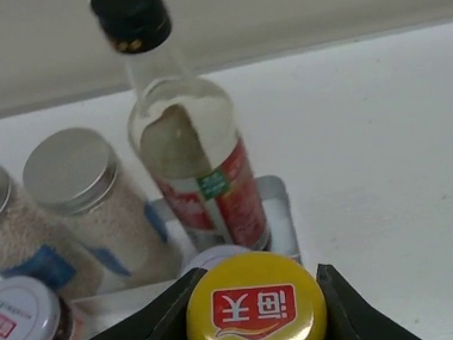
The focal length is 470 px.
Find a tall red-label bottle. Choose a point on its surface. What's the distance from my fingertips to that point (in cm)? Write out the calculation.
Where the fingertips would meet: pixel (262, 277), depth ≈ 14.9 cm
Tall red-label bottle: pixel (185, 137), depth ≈ 25.4 cm
Ahead = object depth − fingertip depth = 25.4 − 14.9 = 10.5 cm
Right of the fingertips ≈ -4.5 cm
Down from the fingertips ≈ -6.2 cm
Straight-line distance = √(ahead² + right² + down²) = √(10.5² + (-4.5)² + (-6.2)²) = 13.0 cm
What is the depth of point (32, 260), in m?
0.333
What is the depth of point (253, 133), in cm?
48.3
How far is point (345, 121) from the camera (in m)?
0.474
